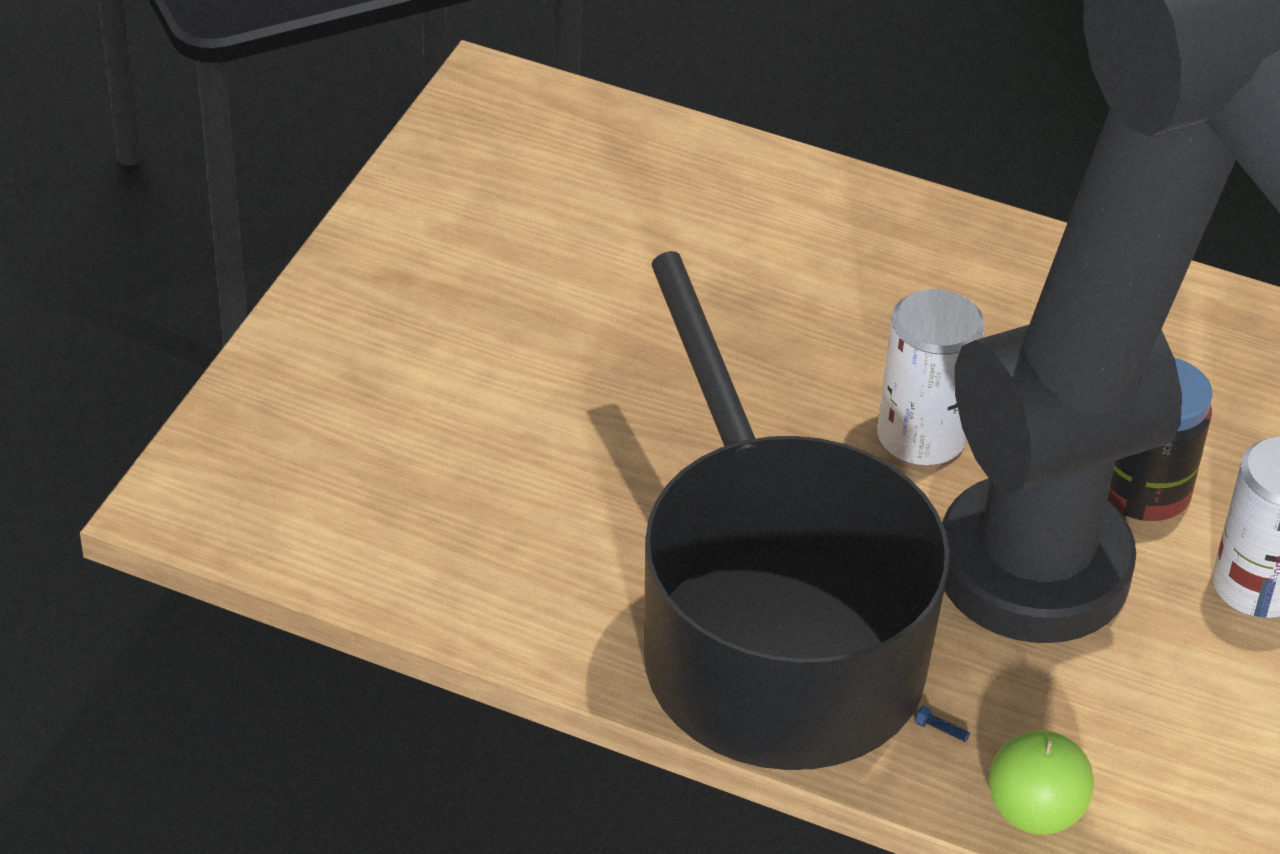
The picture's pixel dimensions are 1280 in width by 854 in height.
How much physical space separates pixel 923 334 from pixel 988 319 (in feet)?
0.666

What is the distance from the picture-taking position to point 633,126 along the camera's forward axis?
2.419 m

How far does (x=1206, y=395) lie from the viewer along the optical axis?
6.788 ft

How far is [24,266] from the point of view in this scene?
10.813ft

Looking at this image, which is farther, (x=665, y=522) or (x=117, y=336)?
(x=117, y=336)

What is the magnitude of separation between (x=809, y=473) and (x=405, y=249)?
43.6 centimetres

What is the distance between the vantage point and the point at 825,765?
6.448 feet

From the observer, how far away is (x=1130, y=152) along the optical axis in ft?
5.628

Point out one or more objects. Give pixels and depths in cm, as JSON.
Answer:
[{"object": "can", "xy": [925, 376], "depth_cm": 209.3}]

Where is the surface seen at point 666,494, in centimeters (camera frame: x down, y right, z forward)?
(4.5, 1.8, 198.0)

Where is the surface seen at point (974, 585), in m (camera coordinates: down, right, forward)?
(0.109, 0.230, 2.037)

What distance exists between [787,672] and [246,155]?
171.1cm

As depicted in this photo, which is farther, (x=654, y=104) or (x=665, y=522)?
(x=654, y=104)

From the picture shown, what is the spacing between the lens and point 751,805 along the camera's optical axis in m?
2.809

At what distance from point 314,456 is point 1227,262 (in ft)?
5.016

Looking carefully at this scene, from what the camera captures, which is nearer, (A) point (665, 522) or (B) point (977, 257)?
(A) point (665, 522)

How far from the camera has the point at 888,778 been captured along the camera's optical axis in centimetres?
196.2

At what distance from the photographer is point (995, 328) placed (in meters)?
2.266
